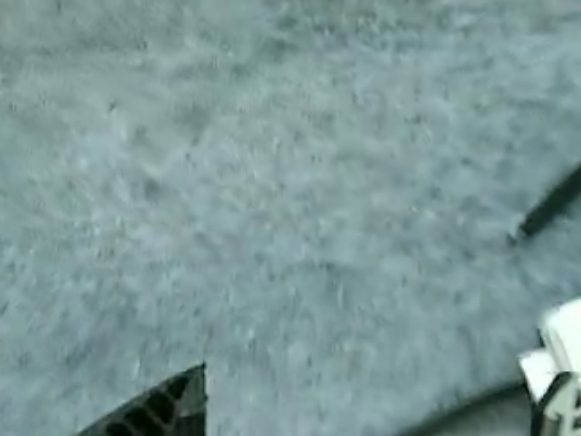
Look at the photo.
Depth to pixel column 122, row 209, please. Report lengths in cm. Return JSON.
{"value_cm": 21.6}

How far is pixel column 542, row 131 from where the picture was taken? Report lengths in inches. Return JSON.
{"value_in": 8.2}

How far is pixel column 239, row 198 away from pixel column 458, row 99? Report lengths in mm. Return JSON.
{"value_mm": 61}

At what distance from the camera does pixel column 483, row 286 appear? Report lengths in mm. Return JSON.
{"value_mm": 203}

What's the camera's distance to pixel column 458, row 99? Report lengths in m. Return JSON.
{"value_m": 0.213}

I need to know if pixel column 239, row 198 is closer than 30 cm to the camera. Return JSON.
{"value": true}

